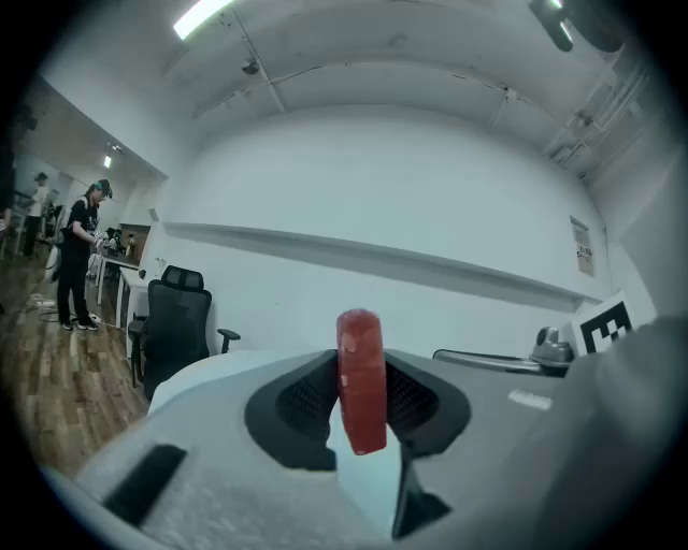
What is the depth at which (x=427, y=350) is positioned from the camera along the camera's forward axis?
3.065 feet

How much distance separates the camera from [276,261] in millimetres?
1196

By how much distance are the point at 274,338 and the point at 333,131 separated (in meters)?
1.814

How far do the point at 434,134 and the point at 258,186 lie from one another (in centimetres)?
155.0

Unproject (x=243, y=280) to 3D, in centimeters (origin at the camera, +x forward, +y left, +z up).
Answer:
(121.0, 85.1, -5.9)

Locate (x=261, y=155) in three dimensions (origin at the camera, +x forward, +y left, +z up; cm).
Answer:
(126.0, 82.0, 115.2)

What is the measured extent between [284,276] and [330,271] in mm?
357

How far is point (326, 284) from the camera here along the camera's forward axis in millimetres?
1110

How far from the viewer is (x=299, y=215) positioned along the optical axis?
105.6 centimetres

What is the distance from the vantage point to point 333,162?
3.630ft

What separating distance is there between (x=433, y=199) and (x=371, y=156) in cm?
57.2

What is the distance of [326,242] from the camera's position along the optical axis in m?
1.101

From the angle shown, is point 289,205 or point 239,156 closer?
point 289,205

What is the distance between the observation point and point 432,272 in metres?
1.023

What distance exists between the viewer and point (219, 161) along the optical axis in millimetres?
1381

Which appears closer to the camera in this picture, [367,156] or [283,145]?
[367,156]
